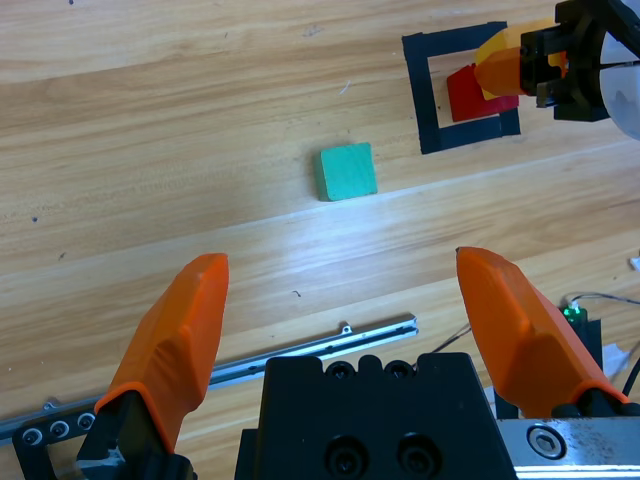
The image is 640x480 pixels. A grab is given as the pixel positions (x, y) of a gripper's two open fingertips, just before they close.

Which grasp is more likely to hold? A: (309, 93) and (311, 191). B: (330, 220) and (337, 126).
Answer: B

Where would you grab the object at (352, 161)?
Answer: [[326, 208], [343, 136]]

